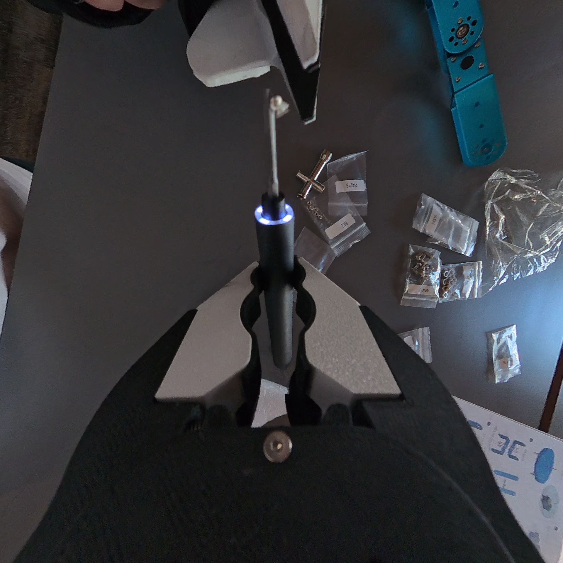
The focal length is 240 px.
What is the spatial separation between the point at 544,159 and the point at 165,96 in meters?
0.402

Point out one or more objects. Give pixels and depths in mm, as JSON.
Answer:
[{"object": "chromed cross-shaped socket wrench", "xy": [313, 175], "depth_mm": 202}, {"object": "dark grey matte tabletop", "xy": [137, 182], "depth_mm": 177}, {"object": "tiny screw", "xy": [279, 102], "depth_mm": 83}, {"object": "blue anodised bracket", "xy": [469, 91], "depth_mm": 190}, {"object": "printed sheet", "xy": [524, 469], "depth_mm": 307}]

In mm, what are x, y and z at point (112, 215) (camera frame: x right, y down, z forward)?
(-126, -49, 175)

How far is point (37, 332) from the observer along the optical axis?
0.170 meters

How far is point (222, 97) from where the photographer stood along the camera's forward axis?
7.33 inches

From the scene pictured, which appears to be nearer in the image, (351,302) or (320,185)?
(351,302)

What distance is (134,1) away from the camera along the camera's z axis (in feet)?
0.421

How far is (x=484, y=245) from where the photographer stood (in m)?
0.262

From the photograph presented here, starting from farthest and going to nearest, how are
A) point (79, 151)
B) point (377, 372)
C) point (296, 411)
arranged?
point (296, 411) → point (79, 151) → point (377, 372)

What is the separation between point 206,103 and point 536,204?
0.353 metres

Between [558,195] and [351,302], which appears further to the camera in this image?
[558,195]

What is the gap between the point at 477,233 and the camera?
0.259 m

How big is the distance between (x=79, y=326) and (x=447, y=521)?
0.225m

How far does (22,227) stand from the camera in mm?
163

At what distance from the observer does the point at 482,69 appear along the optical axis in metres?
0.185

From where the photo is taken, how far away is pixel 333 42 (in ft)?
0.667

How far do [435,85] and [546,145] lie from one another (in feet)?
0.536

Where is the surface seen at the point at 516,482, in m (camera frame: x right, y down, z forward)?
(0.301, 0.257, 0.302)
